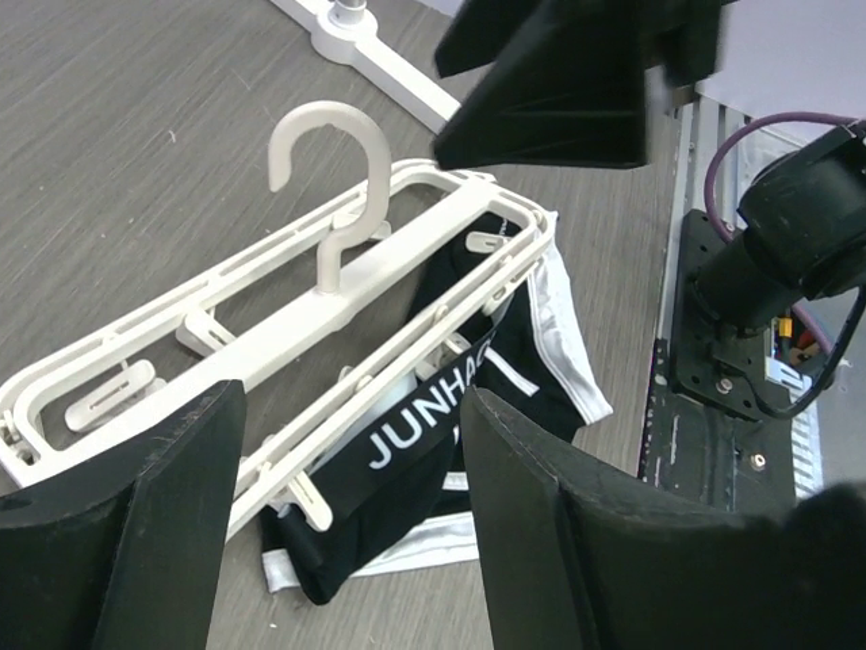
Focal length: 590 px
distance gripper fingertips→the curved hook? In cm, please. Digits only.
16.5
